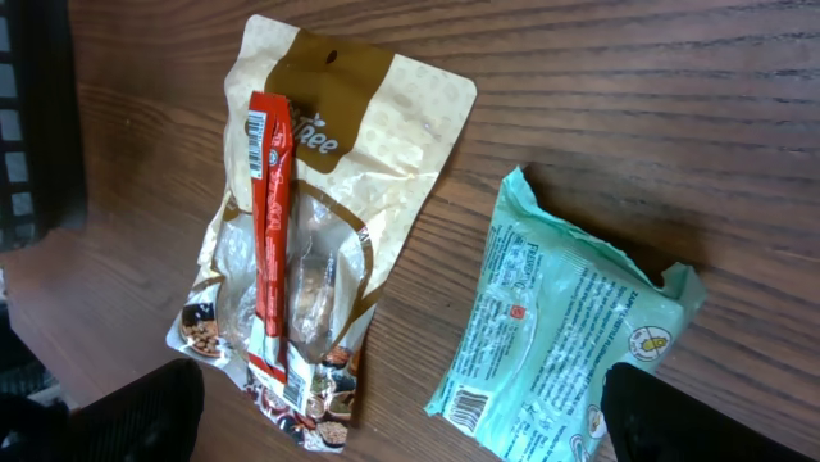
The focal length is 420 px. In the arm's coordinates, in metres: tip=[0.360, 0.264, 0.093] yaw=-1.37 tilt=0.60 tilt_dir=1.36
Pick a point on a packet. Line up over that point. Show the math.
Packet: pixel (379, 104)
Where the gripper would land: (509, 290)
Error right in the image ≈ -0.068 m
Error up in the image ≈ 0.070 m
Image right, in the arm's axes = (cos(yaw), sin(yaw)) = (cos(-1.37), sin(-1.37)) = (0.199, -0.980)
Image up, in the arm's axes = (-sin(yaw), cos(yaw)) = (0.980, 0.199)
Move = error right × image right + error up × image up = -0.068 × (0.199, -0.980) + 0.070 × (0.980, 0.199) = (0.055, 0.081) m
New position = tip + move = (0.360, 0.264) + (0.055, 0.081) = (0.415, 0.345) m
Distance to move = √(0.055² + 0.081²) = 0.098 m
Lined up before moving (within 0.02 m)? 0.098 ≥ 0.02, so no
